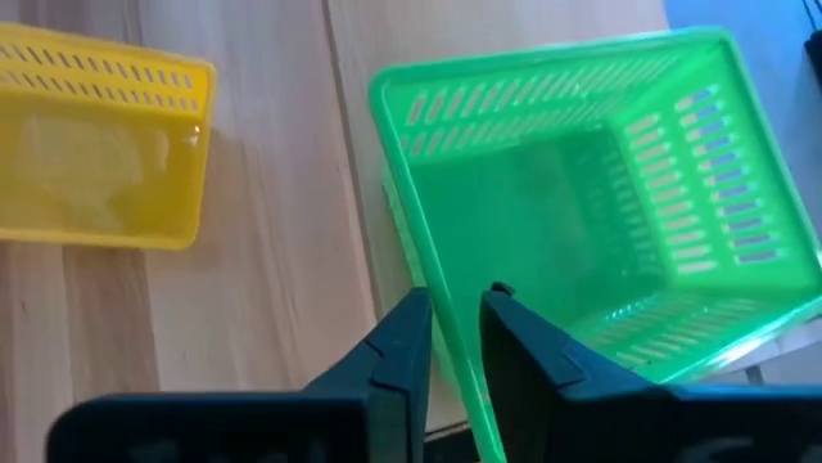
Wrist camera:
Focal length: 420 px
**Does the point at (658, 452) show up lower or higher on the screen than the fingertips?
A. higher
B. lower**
B

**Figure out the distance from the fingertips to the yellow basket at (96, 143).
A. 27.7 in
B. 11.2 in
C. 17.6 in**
B

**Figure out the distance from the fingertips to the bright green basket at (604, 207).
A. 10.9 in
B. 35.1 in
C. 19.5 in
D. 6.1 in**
A

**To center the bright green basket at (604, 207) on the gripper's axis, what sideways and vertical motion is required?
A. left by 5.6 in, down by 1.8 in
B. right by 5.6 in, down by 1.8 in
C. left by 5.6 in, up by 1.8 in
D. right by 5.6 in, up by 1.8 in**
B

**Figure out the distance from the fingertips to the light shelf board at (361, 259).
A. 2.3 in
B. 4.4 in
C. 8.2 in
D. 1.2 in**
C

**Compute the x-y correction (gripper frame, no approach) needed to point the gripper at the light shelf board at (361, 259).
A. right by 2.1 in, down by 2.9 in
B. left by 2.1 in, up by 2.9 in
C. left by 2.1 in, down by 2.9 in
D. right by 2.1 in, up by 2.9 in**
C

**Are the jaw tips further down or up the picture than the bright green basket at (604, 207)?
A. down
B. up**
A

